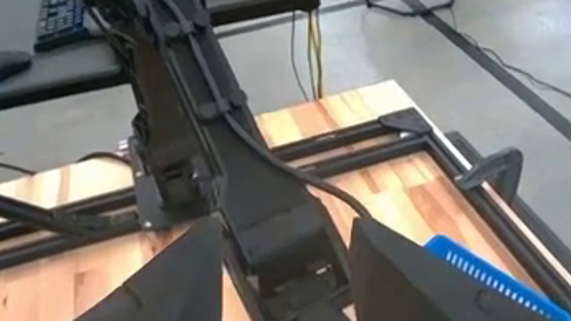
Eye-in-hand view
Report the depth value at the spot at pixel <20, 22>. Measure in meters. 1.101 metres or so.
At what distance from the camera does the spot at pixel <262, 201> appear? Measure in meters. Close to 0.370 metres.
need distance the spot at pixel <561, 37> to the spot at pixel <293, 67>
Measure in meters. Straight line: 1.267 metres.
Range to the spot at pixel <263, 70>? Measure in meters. Close to 2.574 metres.
